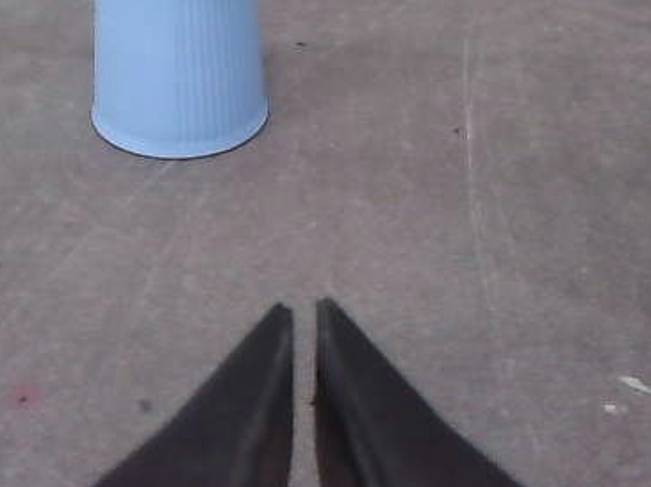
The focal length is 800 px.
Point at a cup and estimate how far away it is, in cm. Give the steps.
Pixel: (177, 63)
Edges: (97, 12), (255, 12)
Size in pixels = 255 − 97 = 158 px
True size ≈ 6.7 cm
Depth = focal length × true size / size in pixels = 800 × 6.7 / 158 = 33.9 cm
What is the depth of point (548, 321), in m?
0.283
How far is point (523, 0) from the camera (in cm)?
52.1
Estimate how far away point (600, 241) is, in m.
0.321
